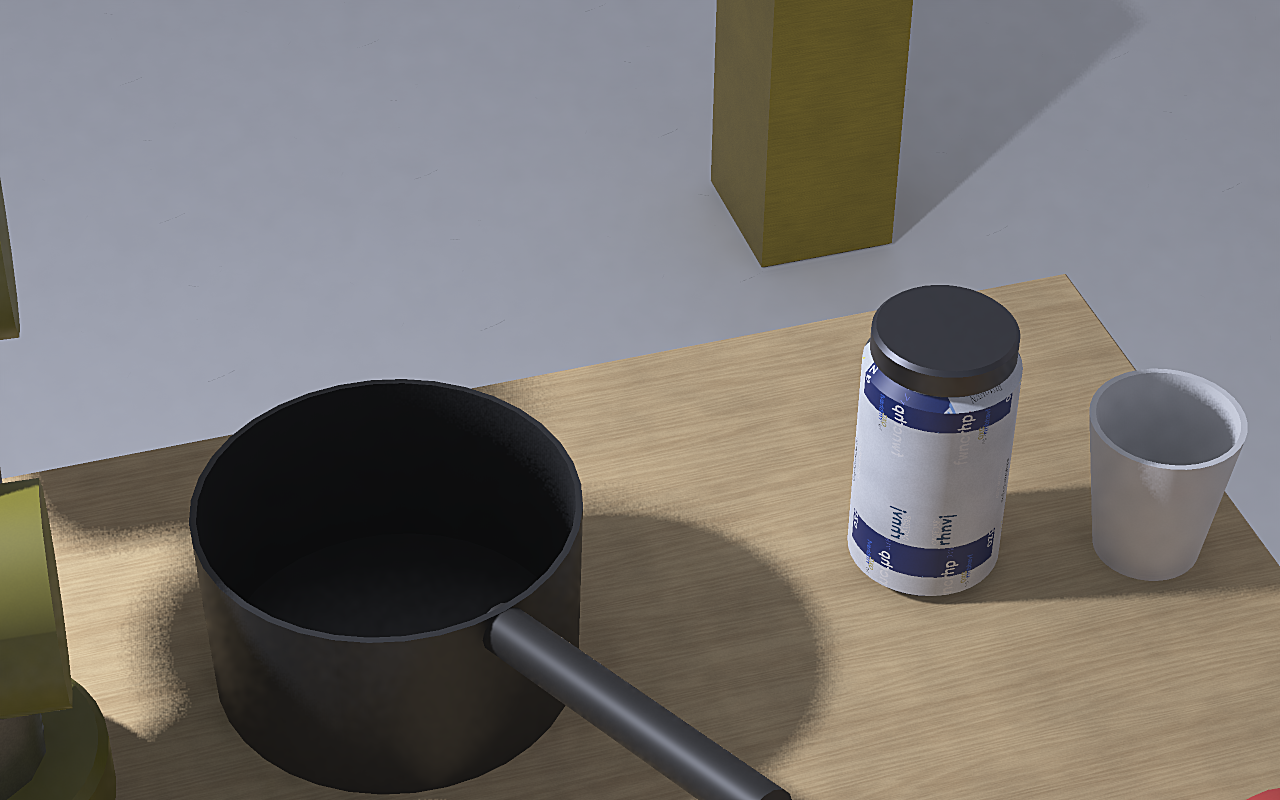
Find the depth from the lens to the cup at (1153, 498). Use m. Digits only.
1.20

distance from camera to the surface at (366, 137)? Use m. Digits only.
2.82

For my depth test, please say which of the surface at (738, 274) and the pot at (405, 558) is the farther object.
surface at (738, 274)

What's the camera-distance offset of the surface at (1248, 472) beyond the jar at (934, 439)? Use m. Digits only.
1.25

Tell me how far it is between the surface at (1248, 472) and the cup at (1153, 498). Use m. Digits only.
1.25

